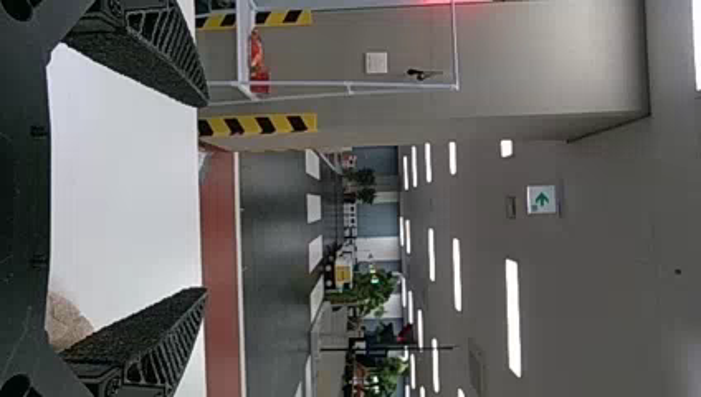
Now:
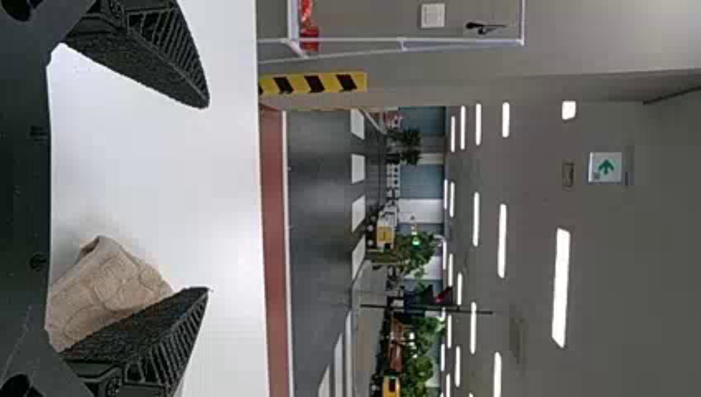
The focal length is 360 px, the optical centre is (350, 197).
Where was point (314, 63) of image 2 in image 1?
[265, 105]
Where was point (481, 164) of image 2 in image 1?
[433, 201]
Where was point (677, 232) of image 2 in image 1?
[606, 256]
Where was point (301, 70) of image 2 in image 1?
[252, 111]
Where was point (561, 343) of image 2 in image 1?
[518, 372]
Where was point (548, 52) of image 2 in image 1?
[481, 96]
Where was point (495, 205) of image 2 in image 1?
[448, 240]
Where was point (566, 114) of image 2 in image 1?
[504, 152]
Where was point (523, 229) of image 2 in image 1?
[475, 261]
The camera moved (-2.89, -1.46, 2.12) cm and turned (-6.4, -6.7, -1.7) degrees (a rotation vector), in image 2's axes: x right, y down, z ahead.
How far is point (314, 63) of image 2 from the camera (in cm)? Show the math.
Match in image 1: (265, 105)
Lens distortion: small
With the camera's turn undone = (265, 105) rotated by (6.4, 6.7, 1.7) degrees = (310, 61)
Parallax in x = 310 - 314 = -4 px, too small to triangulate
Estimated depth ≈ 202.5 cm
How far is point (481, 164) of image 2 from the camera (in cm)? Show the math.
Match in image 1: (433, 201)
Lens distortion: small
With the camera's turn undone = (433, 201) rotated by (6.4, 6.7, 1.7) degrees = (480, 163)
Parallax in x = 480 - 481 = -1 px, too small to triangulate
Estimated depth ≈ 794.1 cm
